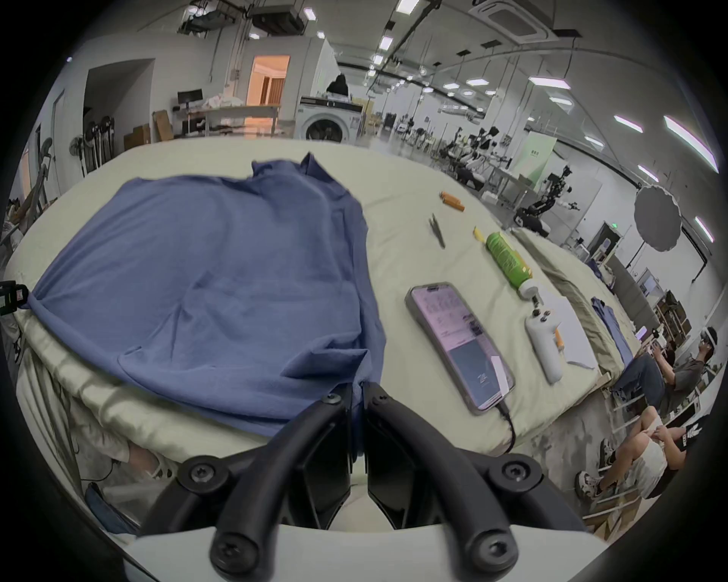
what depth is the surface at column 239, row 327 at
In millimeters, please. 185 millimetres
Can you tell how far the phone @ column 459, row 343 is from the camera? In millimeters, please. 224 millimetres
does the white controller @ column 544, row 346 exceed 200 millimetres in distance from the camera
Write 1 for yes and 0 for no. 1
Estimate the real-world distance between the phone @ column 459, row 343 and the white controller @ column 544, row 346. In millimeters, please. 166 millimetres
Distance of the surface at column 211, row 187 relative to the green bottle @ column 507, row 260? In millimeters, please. 650 millimetres
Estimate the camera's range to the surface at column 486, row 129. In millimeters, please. 4601 millimetres
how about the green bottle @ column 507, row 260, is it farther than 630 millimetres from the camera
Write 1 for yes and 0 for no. 0
